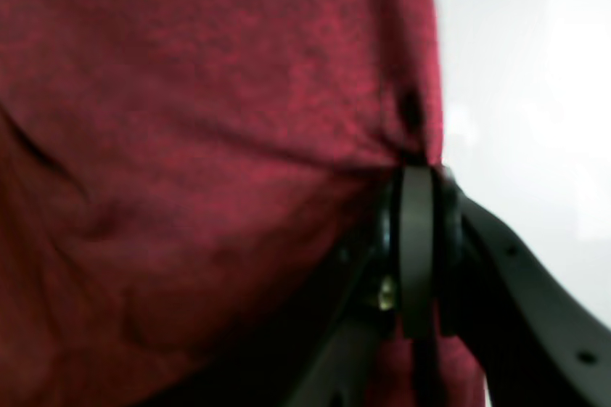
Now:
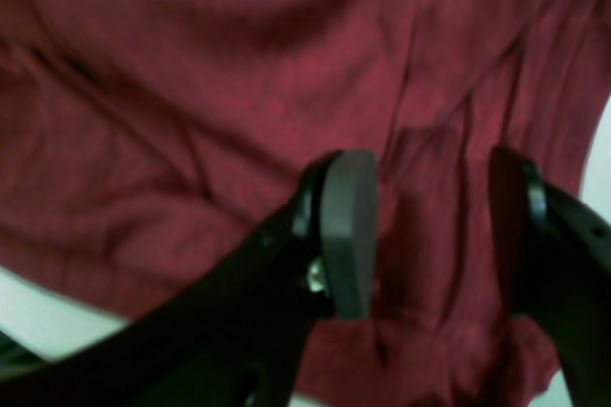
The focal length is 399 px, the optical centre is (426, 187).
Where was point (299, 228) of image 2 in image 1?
on the gripper
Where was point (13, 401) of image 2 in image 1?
on the gripper
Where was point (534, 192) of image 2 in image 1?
on the gripper
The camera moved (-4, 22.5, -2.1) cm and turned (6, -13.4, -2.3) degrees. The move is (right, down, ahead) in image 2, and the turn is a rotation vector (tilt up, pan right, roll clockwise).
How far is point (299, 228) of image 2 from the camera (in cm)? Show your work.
In image 1: it moves with the camera, so can't triangulate
Depth by eye: about 8.1 cm
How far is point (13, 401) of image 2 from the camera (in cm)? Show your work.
In image 1: it moves with the camera, so can't triangulate
Depth by eye: about 4.3 cm
